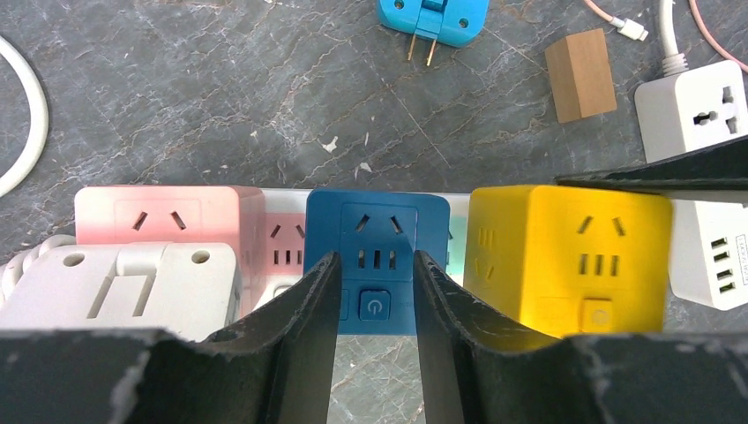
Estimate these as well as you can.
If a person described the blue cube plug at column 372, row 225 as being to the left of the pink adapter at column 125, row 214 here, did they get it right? no
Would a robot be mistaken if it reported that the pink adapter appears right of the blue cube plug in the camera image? yes
